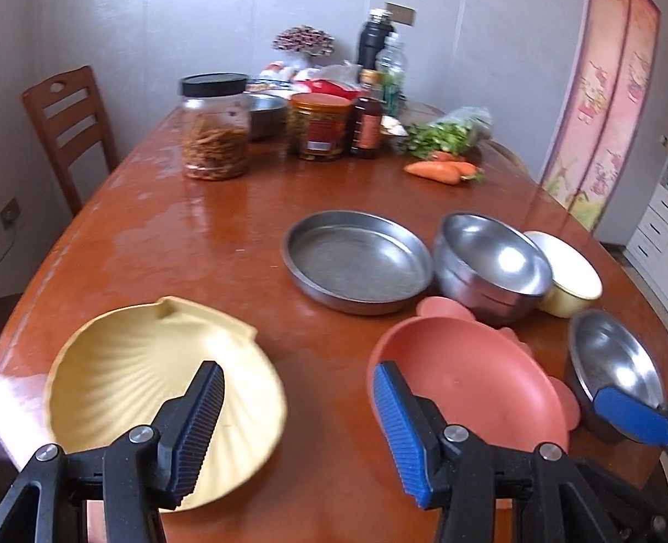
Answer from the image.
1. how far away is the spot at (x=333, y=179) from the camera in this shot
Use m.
0.474 m, roughly.
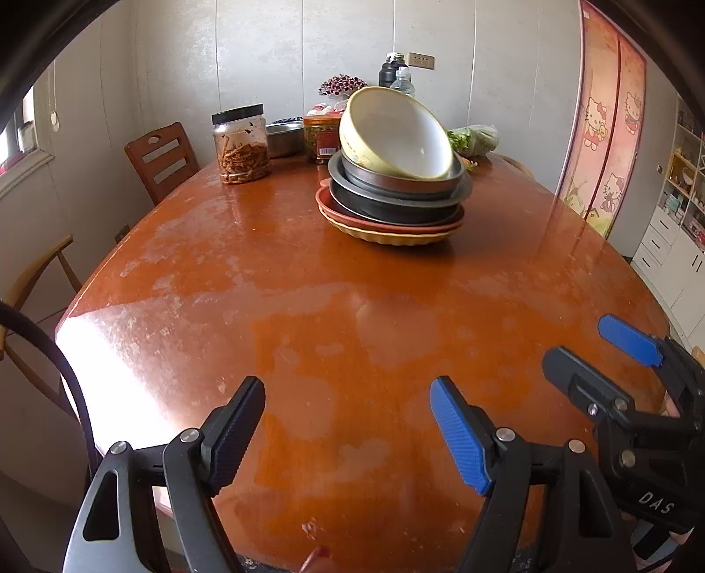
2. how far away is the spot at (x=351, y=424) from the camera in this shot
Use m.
0.138 m, roughly.
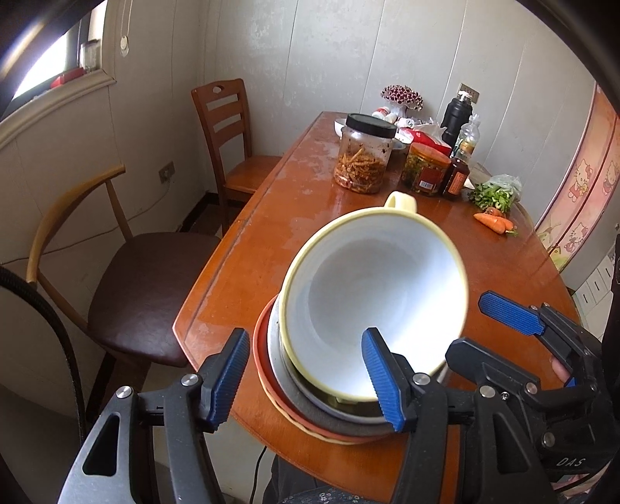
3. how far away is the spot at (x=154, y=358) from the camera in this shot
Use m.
0.474 m, roughly.
